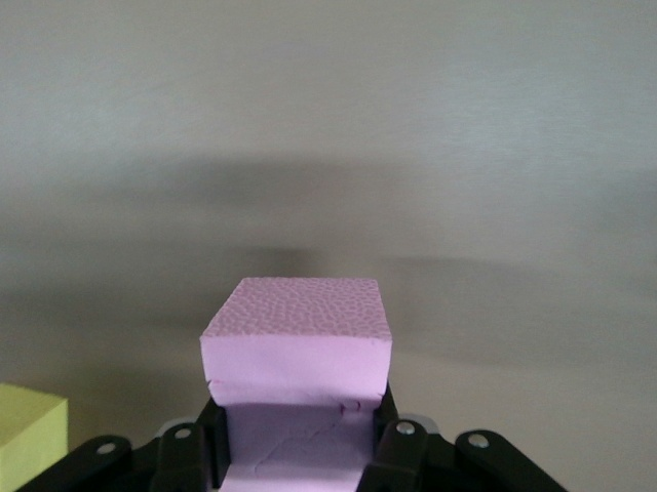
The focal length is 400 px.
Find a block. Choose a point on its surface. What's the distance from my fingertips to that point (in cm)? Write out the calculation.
Where the fingertips would meet: at (304, 392), depth: about 16.4 cm
Block: at (295, 349), depth: about 11.7 cm
Forward = object depth - fingertip depth = 11.7 - 16.4 = -4.7 cm
Right of the fingertips: about 0.0 cm
Down from the fingertips: about -3.0 cm
Distance = sqrt(forward^2 + right^2 + down^2) = sqrt((-4.7)^2 + 0.0^2 + (-3.0)^2) = 5.6 cm
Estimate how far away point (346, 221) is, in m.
0.26
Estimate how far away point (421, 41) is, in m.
0.23
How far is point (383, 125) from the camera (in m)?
0.24
